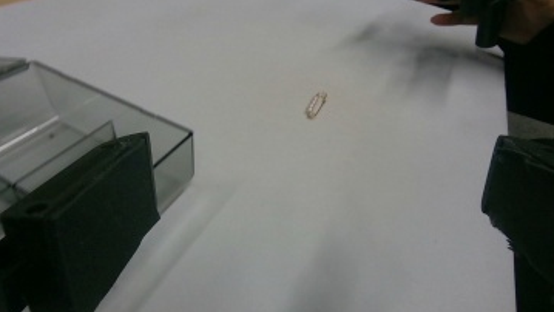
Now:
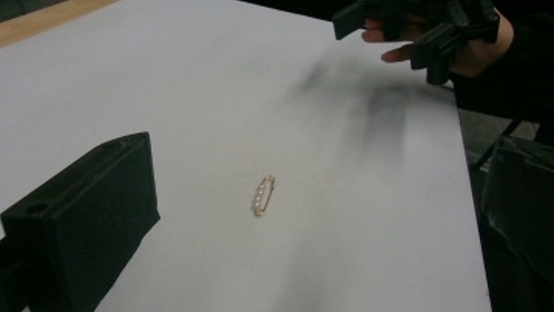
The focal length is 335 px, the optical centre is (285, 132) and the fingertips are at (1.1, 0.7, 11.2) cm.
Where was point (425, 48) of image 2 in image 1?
out of view
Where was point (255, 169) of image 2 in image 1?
[310, 87]
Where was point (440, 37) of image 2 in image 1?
out of view
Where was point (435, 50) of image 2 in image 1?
out of view
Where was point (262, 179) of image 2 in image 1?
[316, 93]
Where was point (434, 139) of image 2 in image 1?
[477, 92]
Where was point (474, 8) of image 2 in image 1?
out of view
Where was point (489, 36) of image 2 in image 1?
out of view
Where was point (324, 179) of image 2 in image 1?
[370, 104]
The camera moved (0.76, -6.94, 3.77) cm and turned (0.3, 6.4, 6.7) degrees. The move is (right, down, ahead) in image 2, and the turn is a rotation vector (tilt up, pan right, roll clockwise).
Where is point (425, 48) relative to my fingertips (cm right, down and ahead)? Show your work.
In image 1: out of view, so can't triangulate
Depth ≈ 25.7 cm
Right of the camera = (x - centre x) · depth / focal length = (425 - 285) · 25.7 / 335 = 10.7 cm
Down from the camera = (y - centre y) · depth / focal length = (48 - 132) · 25.7 / 335 = -6.4 cm
From the fingertips = (right, down, depth) - fingertips = (10.7, -6.4, 25.7) - (1.1, 0.7, 11.2) = (9.6, -7.1, 14.5) cm
Would the fingertips close on that exact spot? no
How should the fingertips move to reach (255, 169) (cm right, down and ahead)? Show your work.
In image 1: (310, 87)
Lens distortion: small
Corrected for the turn = (310, 87) rotated by (-0.3, -6.4, -6.7) degrees = (267, 88)
Disparity in y = 88 - 169 = -81 px
Pixels from centre = 88 - 132 = -44 px
Depth = (focal length · move down - pixels from centre · move ahead) / disparity = (335 · (-6.94) - (-44) · 3.77) / (-81) = (-2324.9 - (-165.88)) / (-81) = -2159.02 / (-81) = 26.7 cm
Right of the camera = (x - centre x) · depth / focal length = (255 - 285) · 26.7 / 335 = -2.4 cm
Down from the camera = (y - centre y) · depth / focal length = (169 - 132) · 26.7 / 335 = 2.9 cm
From the fingertips = (right, down, depth) - fingertips = (-2.4, 2.9, 26.7) - (1.1, 0.7, 11.2) = (-3.5, 2.2, 15.5) cm
Would the fingertips close on that exact spot? no
